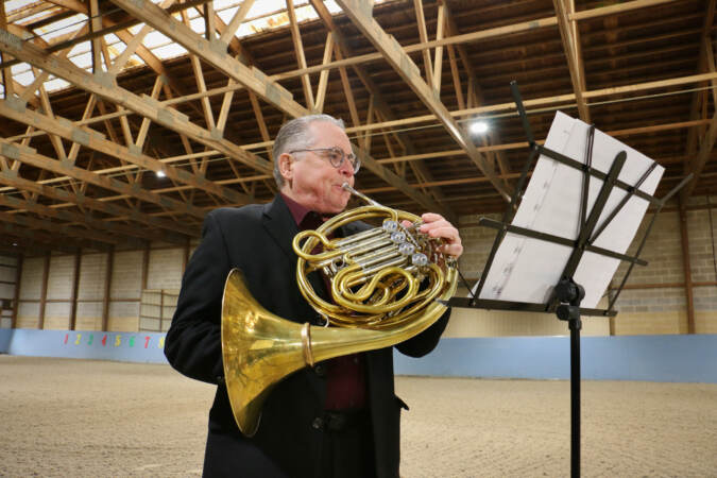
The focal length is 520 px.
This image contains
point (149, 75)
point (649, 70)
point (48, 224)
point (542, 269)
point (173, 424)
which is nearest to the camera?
point (542, 269)

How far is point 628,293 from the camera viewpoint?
47.5 ft

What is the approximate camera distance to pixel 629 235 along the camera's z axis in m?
2.37

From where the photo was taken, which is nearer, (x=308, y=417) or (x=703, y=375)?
(x=308, y=417)

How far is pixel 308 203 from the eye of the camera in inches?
62.1

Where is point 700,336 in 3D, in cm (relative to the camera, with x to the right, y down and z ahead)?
(740, 210, 1123)

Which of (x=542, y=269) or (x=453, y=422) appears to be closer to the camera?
(x=542, y=269)

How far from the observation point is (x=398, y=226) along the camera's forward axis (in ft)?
4.87

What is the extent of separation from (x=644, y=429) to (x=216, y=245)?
5350 millimetres

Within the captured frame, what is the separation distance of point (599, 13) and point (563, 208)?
5.37 meters

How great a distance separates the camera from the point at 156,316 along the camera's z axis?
2064cm

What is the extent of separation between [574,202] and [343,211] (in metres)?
1.00

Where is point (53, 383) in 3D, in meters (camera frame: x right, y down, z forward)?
(-5.32, 2.53, 9.05)

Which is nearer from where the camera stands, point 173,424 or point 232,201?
point 173,424

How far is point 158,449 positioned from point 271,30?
810 cm

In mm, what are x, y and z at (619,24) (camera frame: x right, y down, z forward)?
(4437, -3634, 8812)

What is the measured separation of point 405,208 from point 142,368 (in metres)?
9.45

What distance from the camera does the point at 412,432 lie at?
4949 mm

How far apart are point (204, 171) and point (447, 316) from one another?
12197 millimetres

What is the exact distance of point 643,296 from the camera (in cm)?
1434

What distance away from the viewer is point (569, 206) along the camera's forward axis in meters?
2.04

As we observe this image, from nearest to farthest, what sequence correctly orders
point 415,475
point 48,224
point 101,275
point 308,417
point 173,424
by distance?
point 308,417 < point 415,475 < point 173,424 < point 48,224 < point 101,275

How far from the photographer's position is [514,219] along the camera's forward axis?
1875mm
